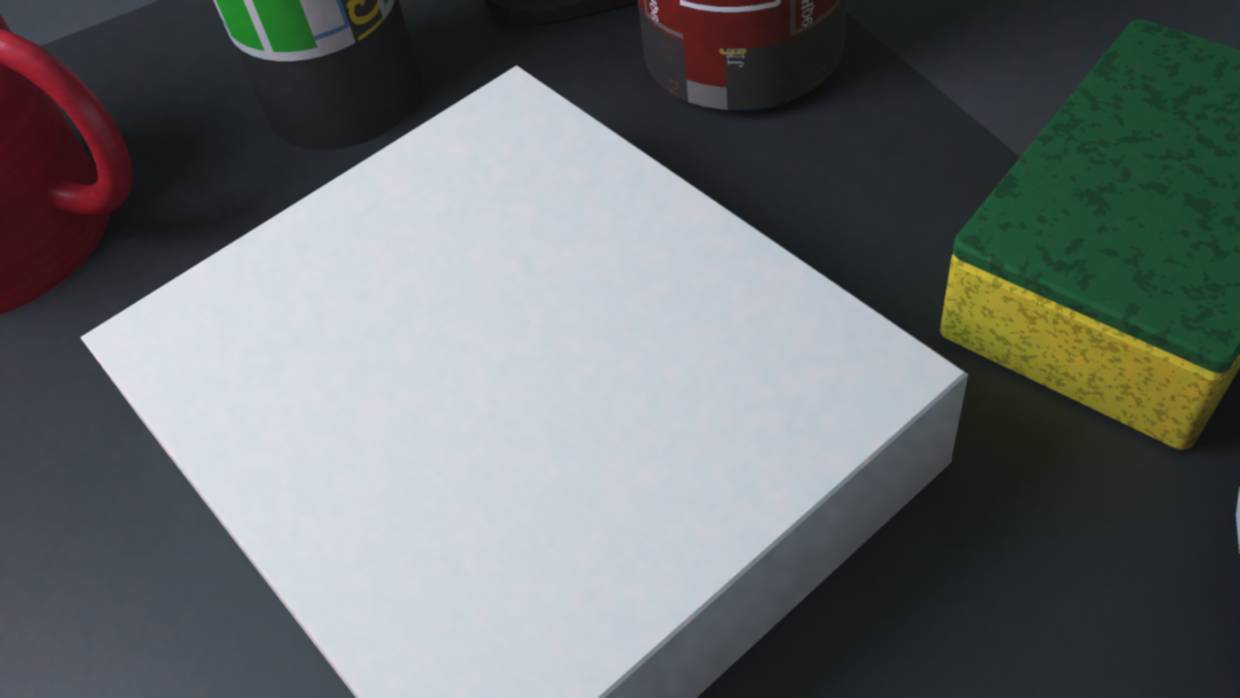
Prompt: Can you tell how far the spot at [1174, 221] is from the camera?
(1) 0.666 m
(2) 1.424 m
(3) 0.146 m
(4) 0.311 m
Response: 4

Prompt: Can you tell how far the sponge at [1119, 241] is from the camera?
(1) 0.309 m
(2) 0.662 m
Response: 1

Prompt: Can you tell how far the box at [530, 412] is from the camera?
(1) 0.425 m
(2) 0.295 m
Response: 2

